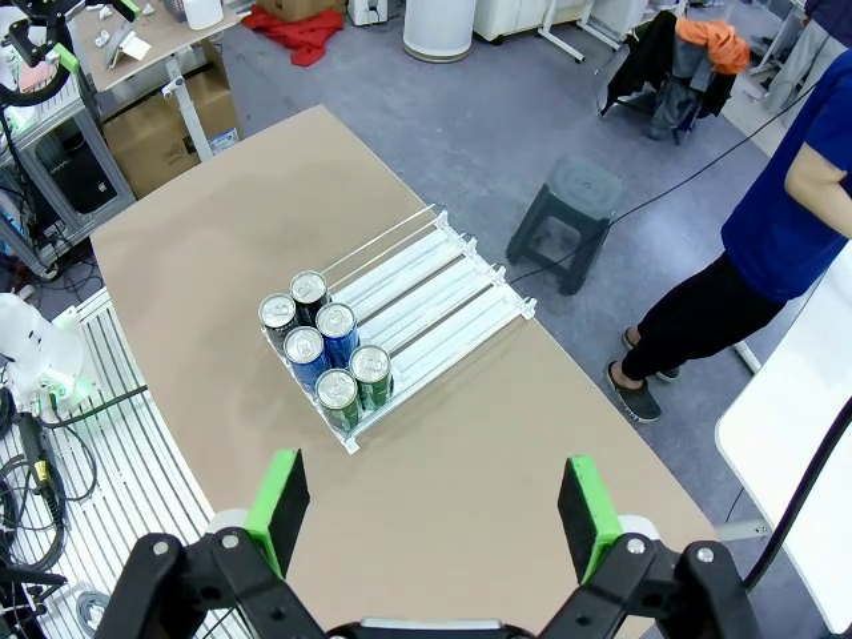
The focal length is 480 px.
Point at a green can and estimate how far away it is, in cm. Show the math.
Location: (370, 362)
Edge pixels: (356, 379), (390, 374)
Size in pixels = √((390 - 356)² + (379 - 374)²) = 34 px
True size ≈ 4.3 cm
Distance from the camera = focal length × true size / size in pixels = 480 × 4.3 / 34 = 60.7 cm
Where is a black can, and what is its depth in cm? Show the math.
Location: (309, 289)
Edge pixels: (296, 302), (328, 293)
Size in pixels = √((328 - 296)² + (302 - 293)²) = 33 px
True size ≈ 4.6 cm
Distance from the camera = focal length × true size / size in pixels = 480 × 4.6 / 33 = 66.9 cm
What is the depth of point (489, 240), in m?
1.94
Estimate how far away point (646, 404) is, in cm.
163.2
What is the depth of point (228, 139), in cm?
191.8
